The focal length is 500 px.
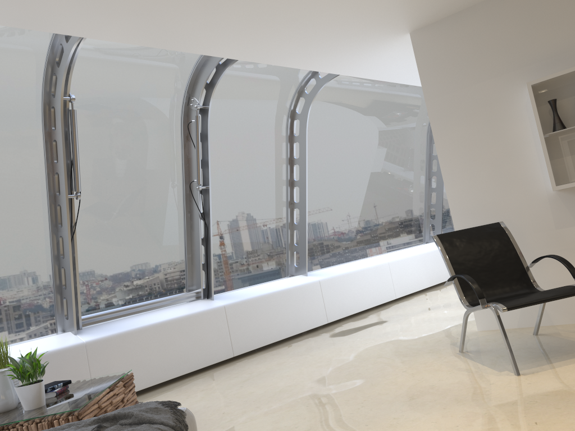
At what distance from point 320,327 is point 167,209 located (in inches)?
103

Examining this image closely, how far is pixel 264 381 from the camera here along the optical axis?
4.32 metres

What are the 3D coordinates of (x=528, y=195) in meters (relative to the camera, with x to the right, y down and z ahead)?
(2.08, -0.18, 4.30)

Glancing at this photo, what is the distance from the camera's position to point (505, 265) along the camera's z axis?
394 centimetres

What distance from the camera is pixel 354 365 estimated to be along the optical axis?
14.0ft

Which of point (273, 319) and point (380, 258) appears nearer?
point (273, 319)

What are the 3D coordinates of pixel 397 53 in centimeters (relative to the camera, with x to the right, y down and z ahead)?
(118, -173, 531)

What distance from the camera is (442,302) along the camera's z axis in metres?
6.70

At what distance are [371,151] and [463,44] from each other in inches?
136

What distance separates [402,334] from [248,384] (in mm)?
1730

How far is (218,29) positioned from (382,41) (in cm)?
176

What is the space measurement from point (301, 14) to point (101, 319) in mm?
3438

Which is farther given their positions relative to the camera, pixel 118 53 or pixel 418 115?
pixel 418 115

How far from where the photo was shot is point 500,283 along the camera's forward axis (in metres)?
3.87

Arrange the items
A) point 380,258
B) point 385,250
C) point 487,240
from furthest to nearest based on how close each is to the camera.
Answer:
point 385,250, point 380,258, point 487,240

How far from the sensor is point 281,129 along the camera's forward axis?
659 cm

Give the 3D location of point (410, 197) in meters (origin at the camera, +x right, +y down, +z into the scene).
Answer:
(2.19, -0.31, 8.83)

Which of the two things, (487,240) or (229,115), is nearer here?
(487,240)

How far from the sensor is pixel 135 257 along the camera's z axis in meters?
5.33

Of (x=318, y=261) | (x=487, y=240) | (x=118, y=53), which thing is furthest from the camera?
(x=318, y=261)

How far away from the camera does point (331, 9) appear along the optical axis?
4.02 meters

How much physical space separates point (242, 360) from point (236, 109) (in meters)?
2.93

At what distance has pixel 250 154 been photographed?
6.26m
